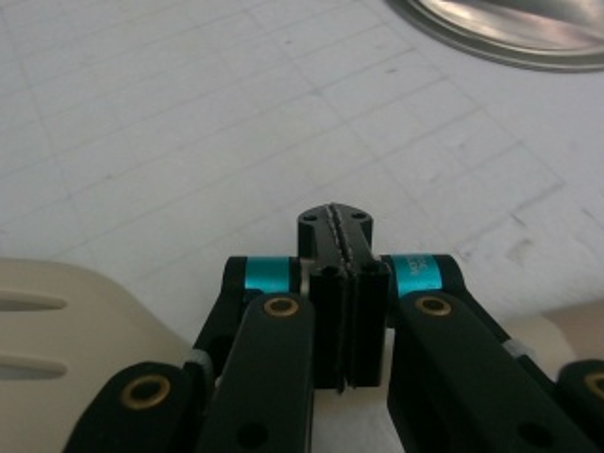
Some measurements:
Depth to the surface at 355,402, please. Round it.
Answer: Approximately 10 cm.
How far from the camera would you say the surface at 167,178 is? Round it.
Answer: Approximately 14 cm.
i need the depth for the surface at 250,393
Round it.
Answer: Approximately 5 cm.
